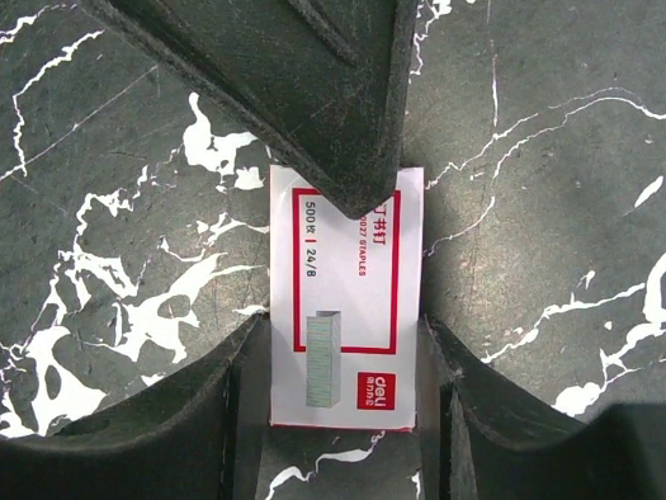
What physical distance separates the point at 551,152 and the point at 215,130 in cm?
9.0

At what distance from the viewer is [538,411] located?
7.8cm

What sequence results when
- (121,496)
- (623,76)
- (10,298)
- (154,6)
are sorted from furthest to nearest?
(10,298) → (623,76) → (154,6) → (121,496)

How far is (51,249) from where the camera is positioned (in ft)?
0.518

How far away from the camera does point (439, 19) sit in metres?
0.142

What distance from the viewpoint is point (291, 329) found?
142 mm

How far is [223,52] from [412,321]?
80 mm

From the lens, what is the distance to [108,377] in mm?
161

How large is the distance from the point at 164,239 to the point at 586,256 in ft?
0.380

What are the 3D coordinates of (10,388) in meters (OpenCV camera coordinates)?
(-0.093, 0.040, 0.164)

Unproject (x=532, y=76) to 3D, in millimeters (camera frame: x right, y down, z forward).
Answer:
(52, -45, 141)

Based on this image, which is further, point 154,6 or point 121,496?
point 154,6

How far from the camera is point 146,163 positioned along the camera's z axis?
153mm

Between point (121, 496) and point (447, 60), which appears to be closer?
point (121, 496)

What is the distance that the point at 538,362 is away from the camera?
0.492ft

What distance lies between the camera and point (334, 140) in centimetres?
10.4

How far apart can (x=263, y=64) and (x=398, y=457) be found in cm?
11.5

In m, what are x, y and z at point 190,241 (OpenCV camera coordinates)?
(-0.039, -0.002, 0.154)

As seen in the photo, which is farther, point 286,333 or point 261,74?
point 286,333

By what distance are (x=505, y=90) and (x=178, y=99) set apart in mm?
87

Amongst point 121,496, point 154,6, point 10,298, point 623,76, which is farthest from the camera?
point 10,298

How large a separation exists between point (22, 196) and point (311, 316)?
0.286ft

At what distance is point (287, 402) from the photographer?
5.68 inches
